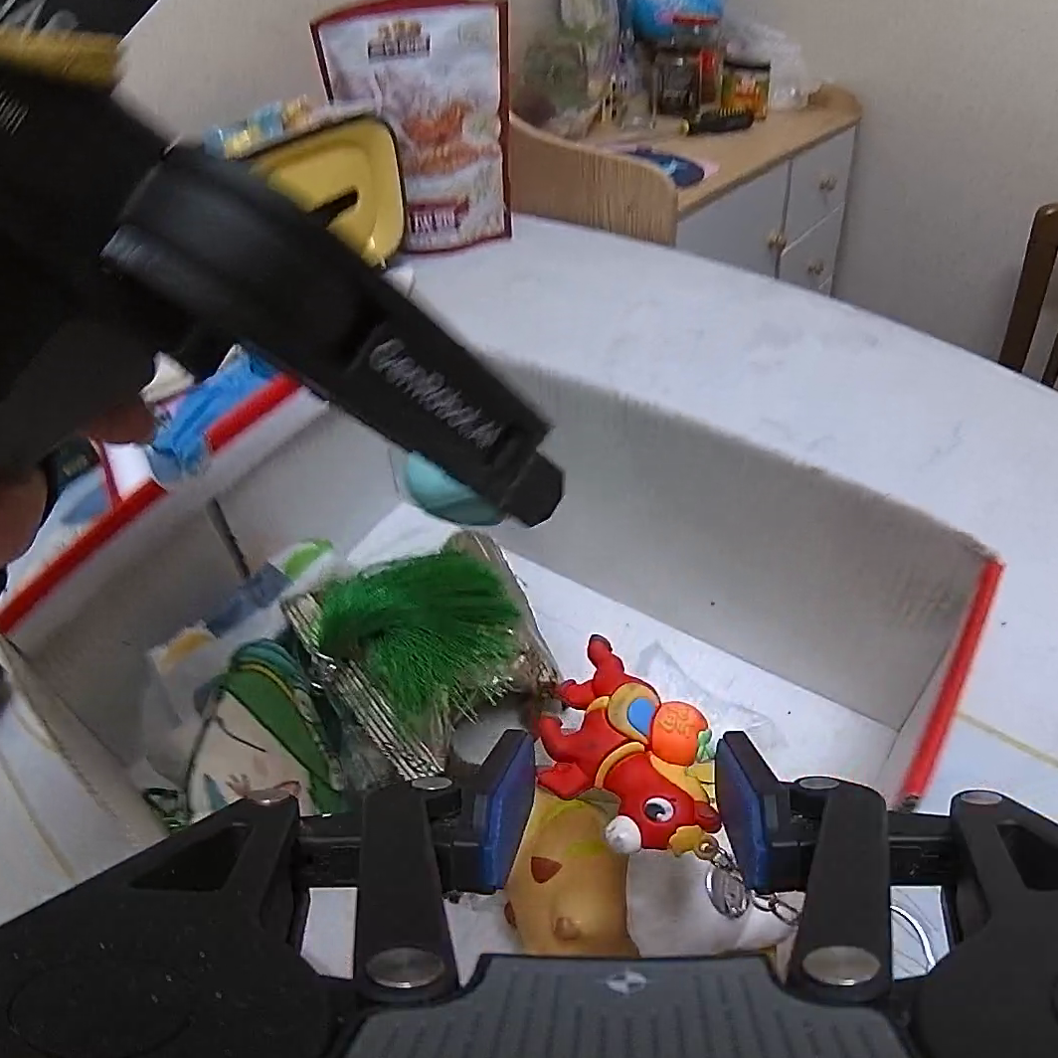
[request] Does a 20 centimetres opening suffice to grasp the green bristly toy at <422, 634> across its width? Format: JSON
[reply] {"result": true}
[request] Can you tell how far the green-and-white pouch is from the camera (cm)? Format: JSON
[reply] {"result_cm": 20.9}
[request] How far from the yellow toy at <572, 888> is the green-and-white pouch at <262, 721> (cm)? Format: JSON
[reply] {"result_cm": 10.8}
